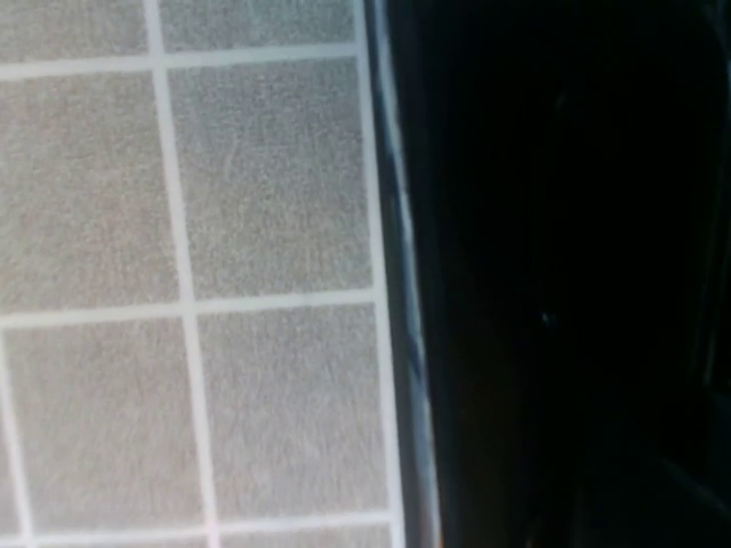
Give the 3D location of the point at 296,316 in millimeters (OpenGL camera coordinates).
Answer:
(-12, -7, -141)

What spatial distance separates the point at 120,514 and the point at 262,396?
0.040 m

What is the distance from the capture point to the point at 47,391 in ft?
0.468

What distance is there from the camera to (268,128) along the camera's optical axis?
135mm

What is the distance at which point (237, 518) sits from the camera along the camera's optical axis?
0.486 feet

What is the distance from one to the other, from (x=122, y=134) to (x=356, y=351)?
63mm

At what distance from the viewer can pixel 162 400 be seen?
144mm

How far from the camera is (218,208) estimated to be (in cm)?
13.7

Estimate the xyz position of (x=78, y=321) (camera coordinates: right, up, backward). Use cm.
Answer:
(-5.6, -0.8, -14.0)

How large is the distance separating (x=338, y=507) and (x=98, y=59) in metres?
0.103

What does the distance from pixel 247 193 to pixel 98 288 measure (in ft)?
0.117

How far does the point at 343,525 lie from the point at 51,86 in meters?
0.107

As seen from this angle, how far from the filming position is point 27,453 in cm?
14.5

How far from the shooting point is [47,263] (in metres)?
0.138

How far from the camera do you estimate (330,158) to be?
136mm

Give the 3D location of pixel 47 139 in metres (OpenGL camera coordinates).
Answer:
(-0.060, 0.028, -0.134)

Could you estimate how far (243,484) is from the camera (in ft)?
0.482

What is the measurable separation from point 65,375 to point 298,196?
0.198 ft
